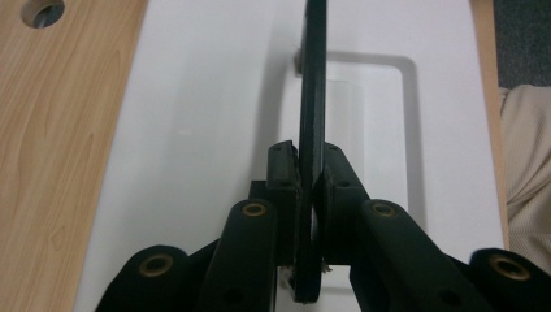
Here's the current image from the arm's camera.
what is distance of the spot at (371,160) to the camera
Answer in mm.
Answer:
273 millimetres
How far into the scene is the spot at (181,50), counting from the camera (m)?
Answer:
0.310 metres
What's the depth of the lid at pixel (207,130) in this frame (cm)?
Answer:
28.4 centimetres
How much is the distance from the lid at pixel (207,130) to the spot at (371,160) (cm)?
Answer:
16.4 centimetres
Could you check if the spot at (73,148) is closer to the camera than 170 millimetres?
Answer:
No
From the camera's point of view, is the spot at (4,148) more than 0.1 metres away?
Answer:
Yes
